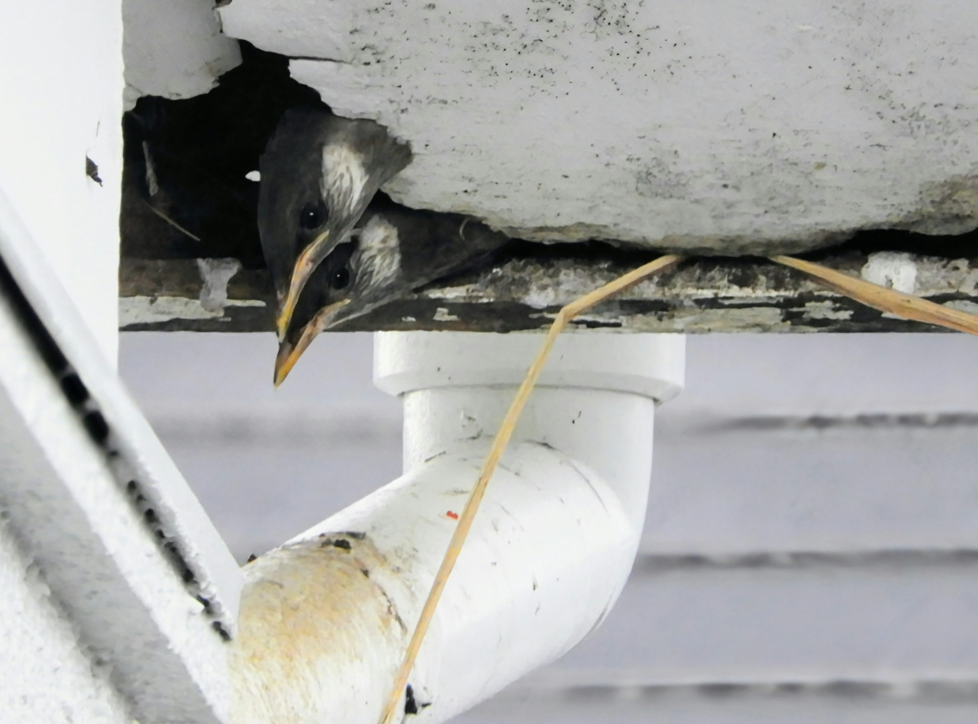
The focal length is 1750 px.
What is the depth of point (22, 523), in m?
0.287
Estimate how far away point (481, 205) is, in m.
0.467
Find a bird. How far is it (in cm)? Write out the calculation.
Position in the image: (318, 191)
Opposite edges: (279, 339), (351, 118)
Apparent span = √((351 - 279)² + (339 - 118)²) = 232 px
Actual span ≈ 5.6 cm
Depth = focal length × actual span / apparent span = 1750 × 5.6 / 232 = 42.2 cm
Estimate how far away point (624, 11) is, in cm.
38.0
